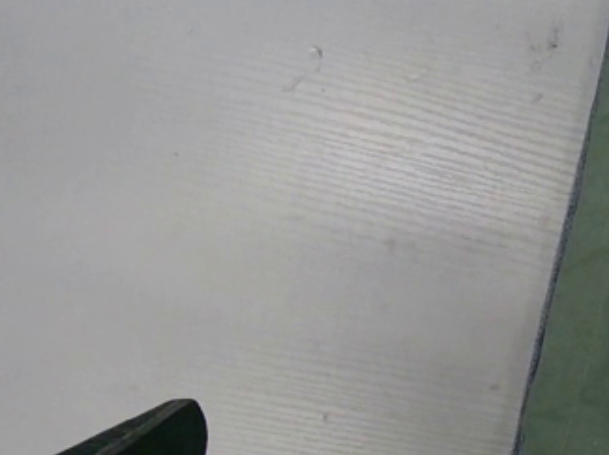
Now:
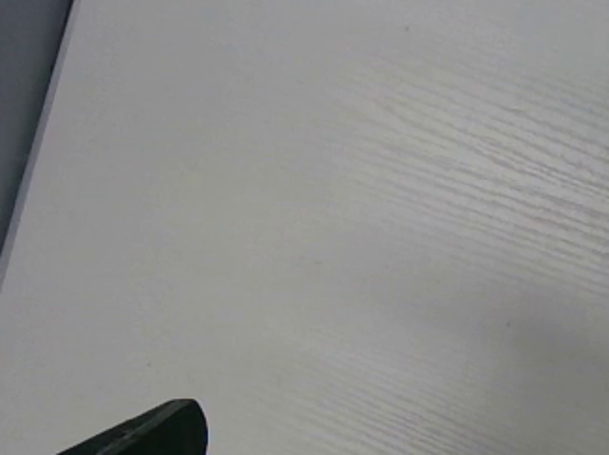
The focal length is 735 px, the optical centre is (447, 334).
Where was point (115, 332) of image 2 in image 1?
out of view
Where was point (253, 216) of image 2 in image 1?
[61, 353]
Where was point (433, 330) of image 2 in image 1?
[255, 434]
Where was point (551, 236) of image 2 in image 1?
[348, 332]
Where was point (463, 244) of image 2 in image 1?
[267, 351]
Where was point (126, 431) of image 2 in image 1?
on the gripper
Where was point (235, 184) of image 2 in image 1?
[36, 325]
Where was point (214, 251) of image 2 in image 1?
[30, 392]
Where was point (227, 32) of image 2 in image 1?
out of view
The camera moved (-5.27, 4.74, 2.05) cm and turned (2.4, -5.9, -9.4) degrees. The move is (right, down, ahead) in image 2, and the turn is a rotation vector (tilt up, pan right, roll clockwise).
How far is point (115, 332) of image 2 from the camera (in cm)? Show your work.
Match in image 1: out of view, so can't triangulate
Depth ~ 32.6 cm
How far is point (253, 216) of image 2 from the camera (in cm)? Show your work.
Match in image 1: (61, 353)
Lens distortion: small
Without the rotation = (61, 353) rotated by (-2.4, 5.9, 9.4) degrees = (152, 328)
Disparity in y = 328 - 216 = 112 px
Pixels from centre = 328 - 334 = -6 px
Depth = (focal length * move down - pixels from centre * move ahead) / disparity = (735 * 4.74 - (-6) * 2.05) / 112 = (3483.9 - (-12.3)) / 112 = 3496.2 / 112 = 31.2 cm
